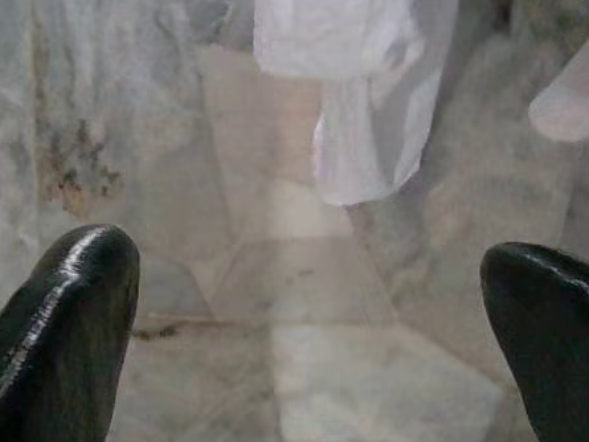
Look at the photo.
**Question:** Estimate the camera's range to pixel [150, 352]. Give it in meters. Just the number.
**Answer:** 0.717

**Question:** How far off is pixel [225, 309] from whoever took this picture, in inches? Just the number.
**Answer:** 28.6

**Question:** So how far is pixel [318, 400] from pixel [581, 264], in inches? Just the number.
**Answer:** 24.7

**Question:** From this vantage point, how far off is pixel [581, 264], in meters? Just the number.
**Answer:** 0.082

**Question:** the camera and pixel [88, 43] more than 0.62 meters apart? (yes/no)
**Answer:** yes

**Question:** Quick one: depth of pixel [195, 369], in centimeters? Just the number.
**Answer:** 70.2

